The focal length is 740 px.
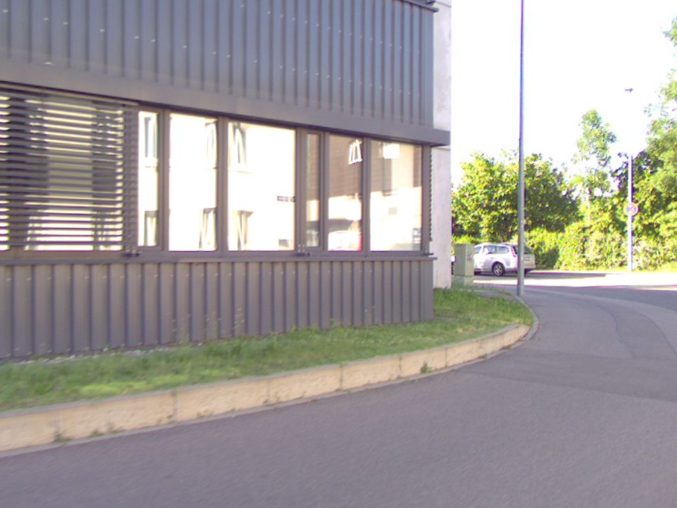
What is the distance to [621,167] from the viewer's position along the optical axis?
131 ft

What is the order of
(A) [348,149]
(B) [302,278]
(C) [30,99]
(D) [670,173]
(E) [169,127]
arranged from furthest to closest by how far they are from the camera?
(D) [670,173], (A) [348,149], (B) [302,278], (E) [169,127], (C) [30,99]

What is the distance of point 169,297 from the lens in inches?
310

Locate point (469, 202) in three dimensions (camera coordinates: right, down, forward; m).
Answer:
(7.05, -2.72, 42.94)

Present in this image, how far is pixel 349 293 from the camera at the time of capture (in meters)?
9.98

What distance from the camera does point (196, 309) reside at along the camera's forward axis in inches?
320

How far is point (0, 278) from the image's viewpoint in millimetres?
6465

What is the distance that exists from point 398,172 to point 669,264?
3145cm

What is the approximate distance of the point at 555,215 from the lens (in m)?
42.6

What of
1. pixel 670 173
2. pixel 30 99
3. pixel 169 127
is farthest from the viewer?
pixel 670 173

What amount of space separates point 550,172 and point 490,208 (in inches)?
146

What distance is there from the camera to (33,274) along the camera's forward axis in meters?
6.73

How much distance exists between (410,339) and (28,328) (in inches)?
169

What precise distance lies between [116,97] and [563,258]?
36.8 meters

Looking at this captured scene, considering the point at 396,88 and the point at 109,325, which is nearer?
the point at 109,325

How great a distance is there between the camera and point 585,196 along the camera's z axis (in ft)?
130

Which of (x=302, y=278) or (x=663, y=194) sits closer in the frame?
(x=302, y=278)

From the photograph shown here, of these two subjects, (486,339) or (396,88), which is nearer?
(486,339)

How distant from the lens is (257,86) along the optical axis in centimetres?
883

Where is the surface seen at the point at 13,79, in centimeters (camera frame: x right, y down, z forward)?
(-298, -155, 640)

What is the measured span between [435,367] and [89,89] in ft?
15.4

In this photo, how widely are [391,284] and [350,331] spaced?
154 cm

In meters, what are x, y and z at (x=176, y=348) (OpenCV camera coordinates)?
(-1.70, 0.96, 7.58)
